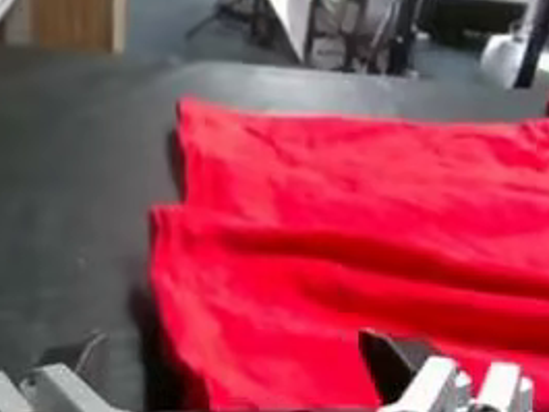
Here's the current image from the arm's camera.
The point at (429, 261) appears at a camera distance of 319 mm.
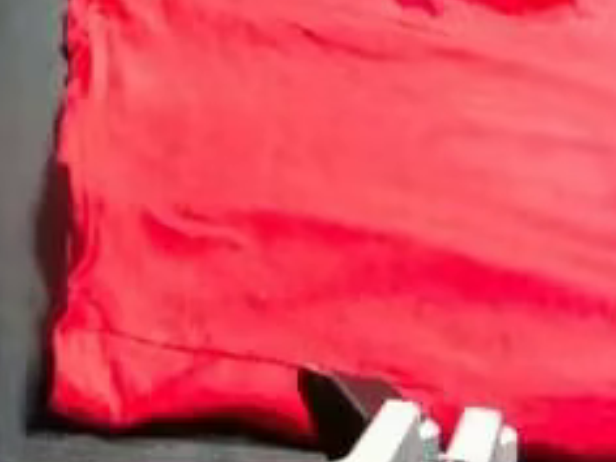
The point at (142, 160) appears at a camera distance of 326 mm.
